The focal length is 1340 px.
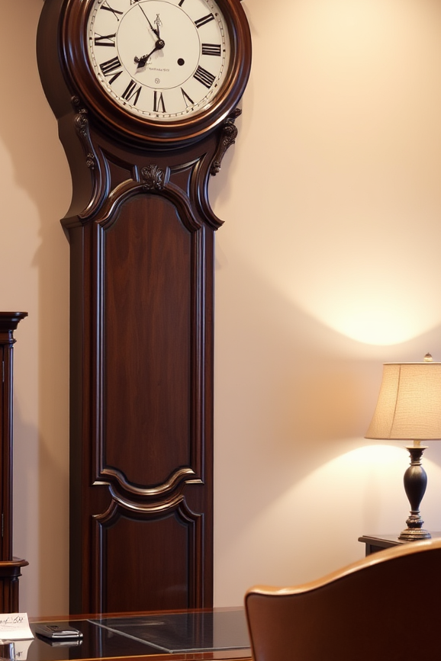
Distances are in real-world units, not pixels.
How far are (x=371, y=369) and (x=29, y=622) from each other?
2170 millimetres

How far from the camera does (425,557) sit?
2390 millimetres

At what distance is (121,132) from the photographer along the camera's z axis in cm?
488

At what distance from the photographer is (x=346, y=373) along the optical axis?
17.8ft

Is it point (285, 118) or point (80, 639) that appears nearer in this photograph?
point (80, 639)

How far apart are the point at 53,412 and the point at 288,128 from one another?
148cm

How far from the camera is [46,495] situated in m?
4.88

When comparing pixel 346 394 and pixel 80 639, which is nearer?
pixel 80 639

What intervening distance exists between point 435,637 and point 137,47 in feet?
10.1

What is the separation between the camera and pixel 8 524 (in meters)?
4.48

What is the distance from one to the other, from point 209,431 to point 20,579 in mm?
885

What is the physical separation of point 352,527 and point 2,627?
2.37 meters

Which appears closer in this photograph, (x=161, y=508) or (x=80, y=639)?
(x=80, y=639)

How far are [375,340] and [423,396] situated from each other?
1.74 ft

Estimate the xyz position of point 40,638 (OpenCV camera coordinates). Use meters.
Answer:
(-0.46, 0.78, 3.37)

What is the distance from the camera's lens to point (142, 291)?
4.94m

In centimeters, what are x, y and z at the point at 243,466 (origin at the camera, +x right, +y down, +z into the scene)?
(9, 53, 522)

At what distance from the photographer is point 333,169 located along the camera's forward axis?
542cm

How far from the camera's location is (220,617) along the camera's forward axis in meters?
3.81

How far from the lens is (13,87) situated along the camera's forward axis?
4.90 m

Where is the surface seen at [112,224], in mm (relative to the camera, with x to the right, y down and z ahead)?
(-394, -387, 4876)
